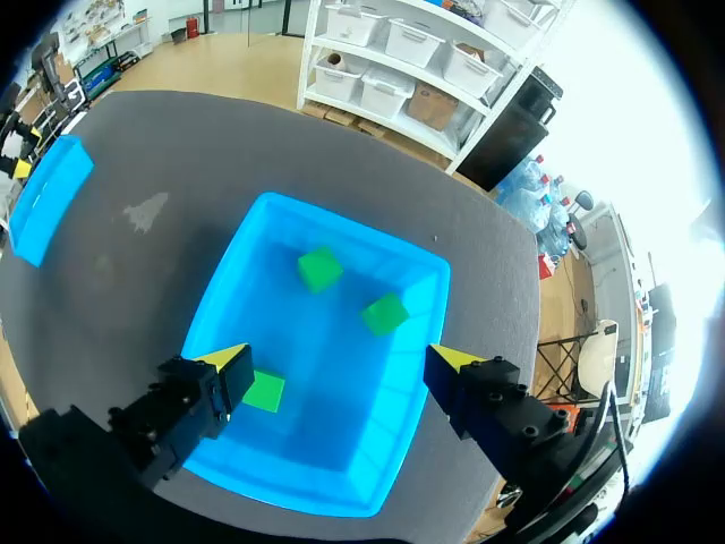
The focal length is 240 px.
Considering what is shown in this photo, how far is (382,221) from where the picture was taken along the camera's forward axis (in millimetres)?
279

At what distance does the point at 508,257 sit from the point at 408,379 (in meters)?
0.26

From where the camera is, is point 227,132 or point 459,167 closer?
point 227,132

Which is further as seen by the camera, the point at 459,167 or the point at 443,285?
the point at 459,167

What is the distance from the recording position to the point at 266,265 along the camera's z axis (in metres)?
0.23

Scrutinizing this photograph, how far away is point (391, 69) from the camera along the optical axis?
109.3 centimetres

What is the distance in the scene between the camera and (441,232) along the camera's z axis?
29.2cm

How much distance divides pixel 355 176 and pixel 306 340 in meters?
0.21

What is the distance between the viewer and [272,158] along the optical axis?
282 mm

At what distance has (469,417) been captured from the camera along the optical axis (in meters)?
0.06

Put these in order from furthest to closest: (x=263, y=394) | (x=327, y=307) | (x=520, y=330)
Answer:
(x=520, y=330) → (x=327, y=307) → (x=263, y=394)

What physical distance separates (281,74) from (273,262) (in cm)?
216.3

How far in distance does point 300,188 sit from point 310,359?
0.19m

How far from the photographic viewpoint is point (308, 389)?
0.19 metres

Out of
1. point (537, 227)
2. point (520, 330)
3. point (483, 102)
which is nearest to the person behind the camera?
point (520, 330)

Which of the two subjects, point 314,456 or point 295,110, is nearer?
point 314,456

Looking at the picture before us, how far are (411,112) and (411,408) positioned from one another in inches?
62.96

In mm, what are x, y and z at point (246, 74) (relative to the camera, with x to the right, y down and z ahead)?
(-896, -1682, 1466)

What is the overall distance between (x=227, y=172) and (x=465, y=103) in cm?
150.5

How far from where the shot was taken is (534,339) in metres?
0.27

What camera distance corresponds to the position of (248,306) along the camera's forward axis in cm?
20.8

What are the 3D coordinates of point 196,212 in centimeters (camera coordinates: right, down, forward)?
(-17.7, -6.1, 23.6)

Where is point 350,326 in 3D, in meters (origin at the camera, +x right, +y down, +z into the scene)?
(0.002, 0.059, 0.222)
